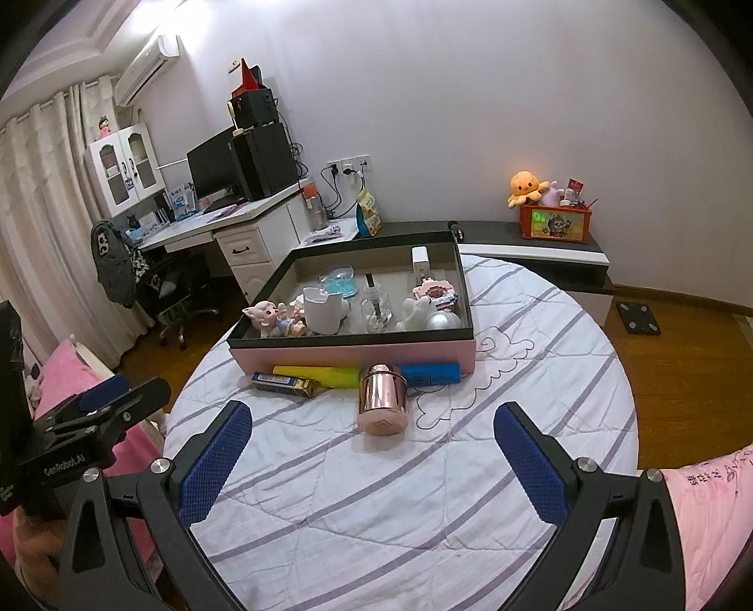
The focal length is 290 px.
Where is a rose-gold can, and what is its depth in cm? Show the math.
Position in the image: (382, 391)
Edges: (382, 364), (382, 435)
Size in pixels = 435 − 364 = 71 px
Physical size ≈ 6.5 cm
Depth = focal length × physical size / size in pixels = 290 × 6.5 / 71 = 26.5 cm
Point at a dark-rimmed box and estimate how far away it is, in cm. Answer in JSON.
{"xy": [382, 255], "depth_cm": 47.6}
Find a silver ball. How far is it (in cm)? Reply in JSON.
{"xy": [440, 321], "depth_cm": 28.9}
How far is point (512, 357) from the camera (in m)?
0.29
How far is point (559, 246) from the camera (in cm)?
102.4
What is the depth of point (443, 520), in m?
0.18
